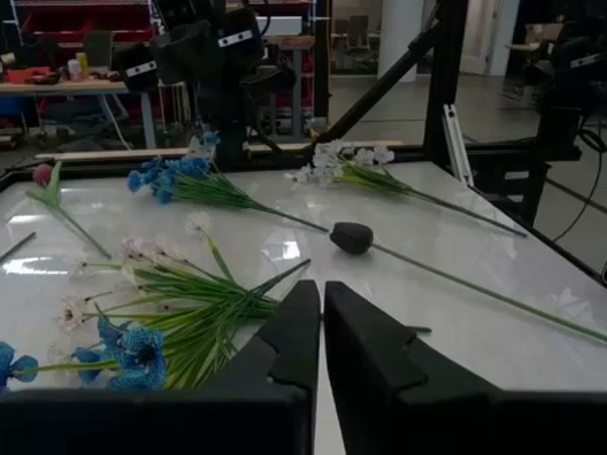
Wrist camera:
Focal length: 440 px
Any idea how far pixel 552,160 is from pixel 340,183 in m?
I'd say 0.444 m.

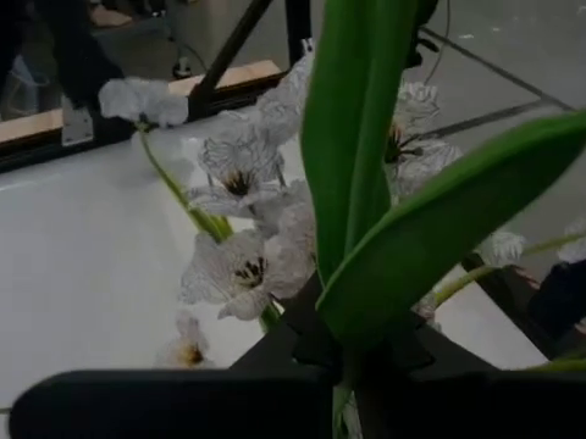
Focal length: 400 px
Any idea how far pixel 7,301 is from pixel 62,40 in m?
I'd say 0.356 m.

